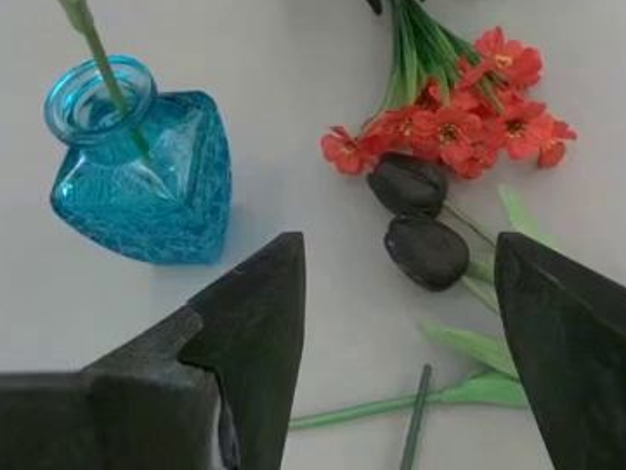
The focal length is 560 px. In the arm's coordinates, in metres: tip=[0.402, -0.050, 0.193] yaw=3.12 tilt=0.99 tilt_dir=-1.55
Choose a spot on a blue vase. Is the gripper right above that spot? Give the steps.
Blue vase: pixel (141, 170)
Where the gripper would land: (399, 450)
Offset right in the image ≈ -0.107 m
Offset up in the image ≈ 0.093 m
Image right, in the arm's axes = (cos(yaw), sin(yaw)) = (cos(3.12), sin(3.12)) = (-1.000, 0.022)
Image up, in the arm's axes = (-sin(yaw), cos(yaw)) = (-0.022, -1.000)
Move = offset right × image right + offset up × image up = -0.107 × (-1.000, 0.022) + 0.093 × (-0.022, -1.000) = (0.105, -0.095) m
Goal = tip + move = (0.402, -0.050) + (0.105, -0.095) = (0.507, -0.145) m
Length of the move = √(0.105² + (-0.095)²) = 0.142 m
Lined up (within 0.02 m)? 0.142 ≥ 0.02, so no
